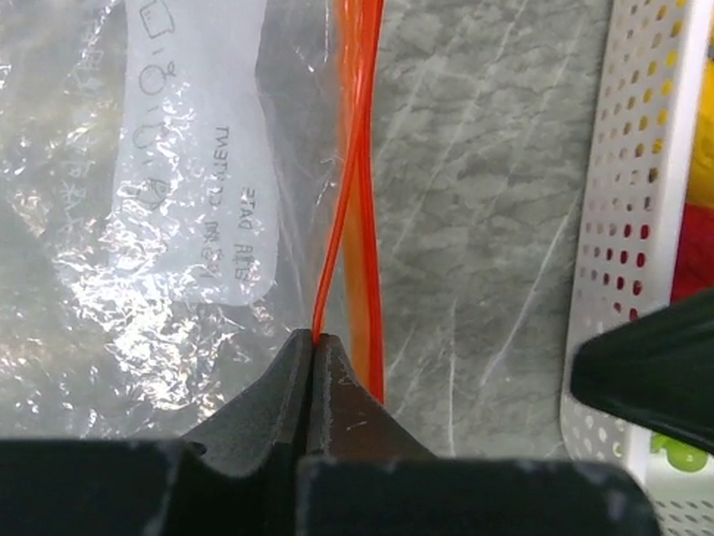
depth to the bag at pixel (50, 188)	24 centimetres.
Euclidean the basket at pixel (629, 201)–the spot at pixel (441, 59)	11 centimetres.
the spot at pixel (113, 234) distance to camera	25 centimetres.
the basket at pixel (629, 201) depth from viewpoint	25 centimetres.
